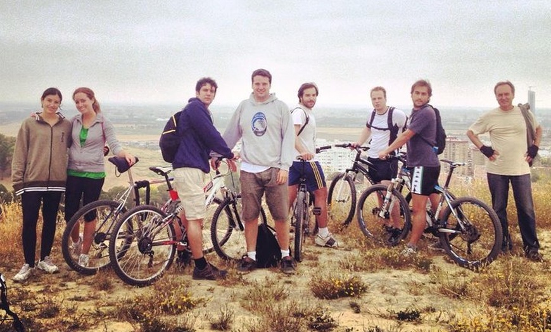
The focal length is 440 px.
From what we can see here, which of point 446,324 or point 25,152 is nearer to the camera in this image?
point 446,324

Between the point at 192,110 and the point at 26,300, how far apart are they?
2443 millimetres

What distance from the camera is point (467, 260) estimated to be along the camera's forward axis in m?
5.25

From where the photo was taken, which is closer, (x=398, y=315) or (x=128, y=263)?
(x=398, y=315)

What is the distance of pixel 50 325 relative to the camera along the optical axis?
3.55m

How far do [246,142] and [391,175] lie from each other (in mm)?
2712

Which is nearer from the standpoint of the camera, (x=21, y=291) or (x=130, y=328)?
(x=130, y=328)

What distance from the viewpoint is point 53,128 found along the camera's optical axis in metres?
5.05

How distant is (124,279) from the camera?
14.9 feet

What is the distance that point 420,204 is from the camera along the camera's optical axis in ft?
18.0

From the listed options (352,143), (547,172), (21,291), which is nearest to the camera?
(21,291)

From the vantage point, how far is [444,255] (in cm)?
568

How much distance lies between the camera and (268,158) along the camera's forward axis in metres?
4.89

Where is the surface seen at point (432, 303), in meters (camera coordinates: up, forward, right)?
(-1.28, 4.08, 1.47)

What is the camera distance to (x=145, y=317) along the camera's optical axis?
366 cm

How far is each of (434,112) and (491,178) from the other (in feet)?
3.99

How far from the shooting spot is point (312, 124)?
19.6 feet

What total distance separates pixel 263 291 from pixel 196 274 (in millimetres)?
980

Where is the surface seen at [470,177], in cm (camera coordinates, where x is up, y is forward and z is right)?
(-25, 1002, 449)

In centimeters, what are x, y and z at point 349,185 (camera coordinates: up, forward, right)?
(-32, 697, 119)

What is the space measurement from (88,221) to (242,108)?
87.9 inches

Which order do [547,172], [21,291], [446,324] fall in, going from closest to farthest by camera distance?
[446,324] → [21,291] → [547,172]

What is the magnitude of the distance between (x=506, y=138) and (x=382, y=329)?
11.0 feet
